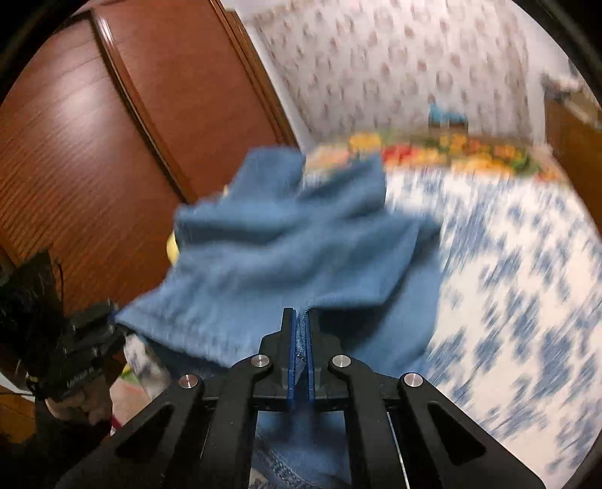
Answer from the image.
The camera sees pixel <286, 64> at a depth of 166 cm.
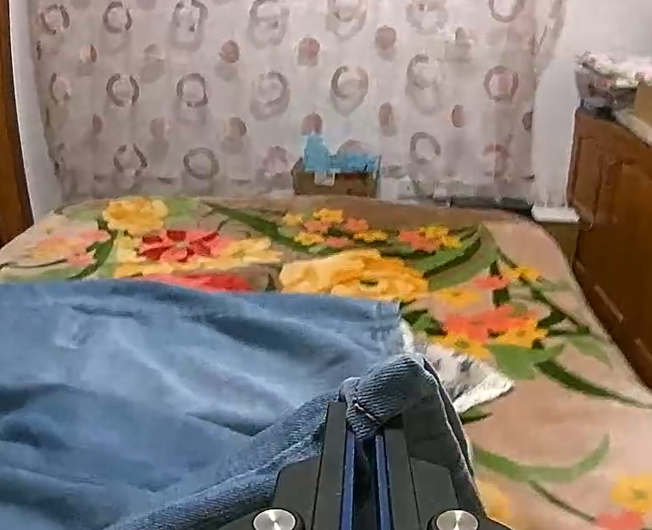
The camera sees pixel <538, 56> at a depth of 194 cm.
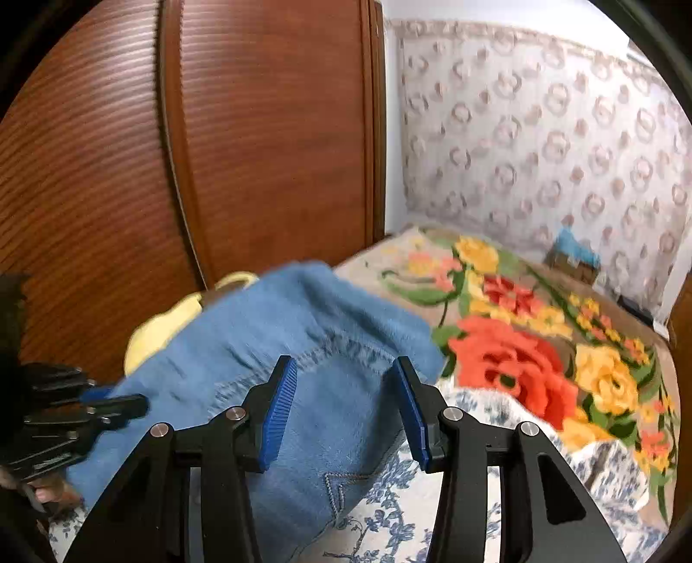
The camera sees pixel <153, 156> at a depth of 45 cm.
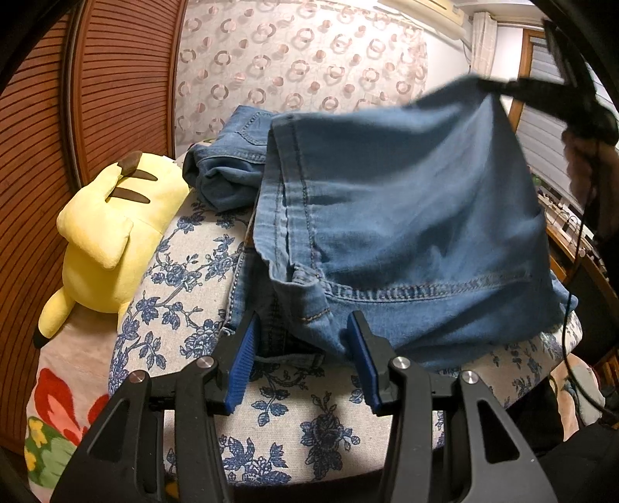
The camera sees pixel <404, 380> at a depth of 7 cm.
